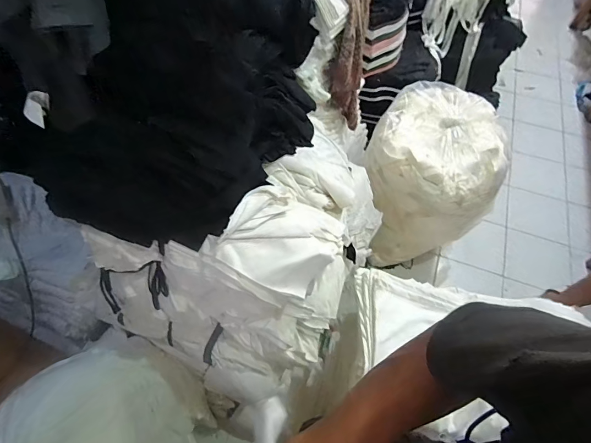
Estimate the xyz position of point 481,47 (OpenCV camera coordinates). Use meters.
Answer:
(1.027, -0.961, 1.919)

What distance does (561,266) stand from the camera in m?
1.680

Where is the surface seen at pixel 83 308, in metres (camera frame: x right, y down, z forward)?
(-0.639, 0.263, 1.050)

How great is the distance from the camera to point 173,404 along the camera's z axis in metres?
1.132

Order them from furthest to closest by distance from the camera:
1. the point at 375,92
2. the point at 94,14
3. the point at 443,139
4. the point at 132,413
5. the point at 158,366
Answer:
1. the point at 375,92
2. the point at 443,139
3. the point at 158,366
4. the point at 132,413
5. the point at 94,14

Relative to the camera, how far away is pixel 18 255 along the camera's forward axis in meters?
1.061

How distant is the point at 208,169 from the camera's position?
2.120 feet

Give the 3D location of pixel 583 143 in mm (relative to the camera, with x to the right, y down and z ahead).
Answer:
(1735, -472, 2096)

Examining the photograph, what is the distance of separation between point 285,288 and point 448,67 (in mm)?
1827

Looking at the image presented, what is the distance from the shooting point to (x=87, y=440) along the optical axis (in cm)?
84.7

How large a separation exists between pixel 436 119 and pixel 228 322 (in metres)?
1.048

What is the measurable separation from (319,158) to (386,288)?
0.379m

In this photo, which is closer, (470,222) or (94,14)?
(94,14)

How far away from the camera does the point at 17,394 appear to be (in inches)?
37.40

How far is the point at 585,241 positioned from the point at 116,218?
2.107 metres

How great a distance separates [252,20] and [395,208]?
92.6 centimetres

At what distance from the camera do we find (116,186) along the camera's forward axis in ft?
2.153

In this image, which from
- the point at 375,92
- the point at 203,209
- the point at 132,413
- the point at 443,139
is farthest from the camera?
the point at 375,92

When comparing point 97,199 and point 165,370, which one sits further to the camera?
point 165,370

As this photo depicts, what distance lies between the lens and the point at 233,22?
0.600 meters

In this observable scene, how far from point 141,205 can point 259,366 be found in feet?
1.607

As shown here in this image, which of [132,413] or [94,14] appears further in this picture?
[132,413]

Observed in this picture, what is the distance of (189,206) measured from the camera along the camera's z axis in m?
0.651
